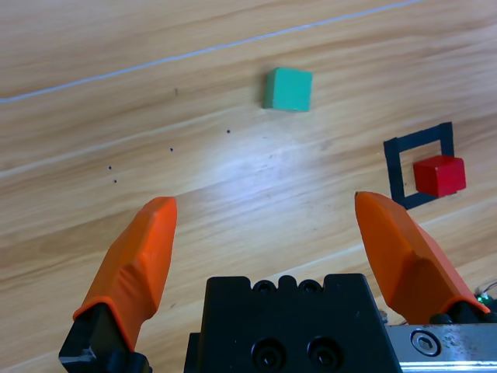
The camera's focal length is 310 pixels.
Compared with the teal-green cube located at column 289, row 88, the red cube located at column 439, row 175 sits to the right in the photo.
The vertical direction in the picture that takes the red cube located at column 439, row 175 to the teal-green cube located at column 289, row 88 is up.
